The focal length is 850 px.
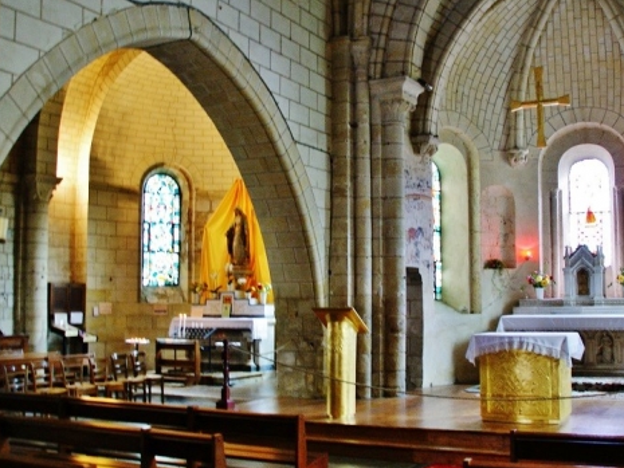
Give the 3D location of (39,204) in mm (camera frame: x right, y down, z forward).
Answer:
(-4062, -442, 12966)

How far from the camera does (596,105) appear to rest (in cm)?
1463

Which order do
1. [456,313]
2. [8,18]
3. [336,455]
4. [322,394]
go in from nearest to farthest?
[8,18]
[336,455]
[322,394]
[456,313]

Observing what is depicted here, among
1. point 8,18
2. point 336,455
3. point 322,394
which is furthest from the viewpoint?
point 322,394

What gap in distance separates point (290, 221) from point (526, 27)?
6.52m

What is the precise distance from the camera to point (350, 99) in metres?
11.0

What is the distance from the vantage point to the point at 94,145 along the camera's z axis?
48.8 feet

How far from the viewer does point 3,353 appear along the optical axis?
36.1ft

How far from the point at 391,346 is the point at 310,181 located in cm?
234

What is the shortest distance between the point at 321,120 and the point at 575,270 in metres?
5.88

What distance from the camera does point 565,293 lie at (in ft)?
46.8

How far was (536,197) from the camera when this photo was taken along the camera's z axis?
49.2 feet

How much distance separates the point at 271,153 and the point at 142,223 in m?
6.16

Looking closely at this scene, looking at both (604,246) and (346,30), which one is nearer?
(346,30)

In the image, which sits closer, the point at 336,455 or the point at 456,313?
the point at 336,455

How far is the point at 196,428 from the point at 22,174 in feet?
28.7

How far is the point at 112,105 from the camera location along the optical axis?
14.9m

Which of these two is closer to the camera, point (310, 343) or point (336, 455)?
point (336, 455)

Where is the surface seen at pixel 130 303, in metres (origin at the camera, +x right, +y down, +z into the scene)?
(-3.17, 1.22, 15.14)

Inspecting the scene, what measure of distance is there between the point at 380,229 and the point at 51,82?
16.9 feet

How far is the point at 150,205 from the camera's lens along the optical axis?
1560 centimetres

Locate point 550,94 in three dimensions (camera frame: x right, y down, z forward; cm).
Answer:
(423, -247, 1495)

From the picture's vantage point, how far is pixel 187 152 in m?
15.7
